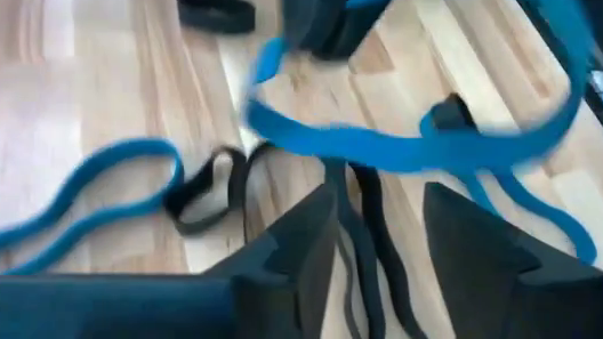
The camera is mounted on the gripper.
<question>Nudging the blue strip @ (123, 151) sideways with fingers on its left side in the camera's view: toward the gripper or away from the gripper?</question>
<answer>toward the gripper</answer>
<question>Sliding the camera sideways to get the blue strip @ (123, 151) out of the shot quickest, which way should it move, left or right?</question>
<answer>right</answer>
